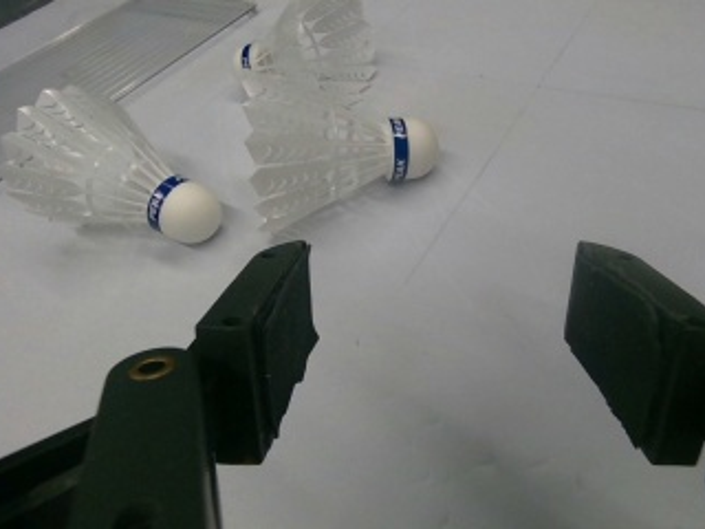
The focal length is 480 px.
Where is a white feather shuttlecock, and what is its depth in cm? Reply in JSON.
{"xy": [322, 148], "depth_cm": 17.6}
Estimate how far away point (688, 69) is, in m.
0.232
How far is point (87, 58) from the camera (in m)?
0.359
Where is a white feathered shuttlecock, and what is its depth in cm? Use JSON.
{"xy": [300, 56], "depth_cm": 23.4}
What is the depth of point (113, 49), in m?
0.363
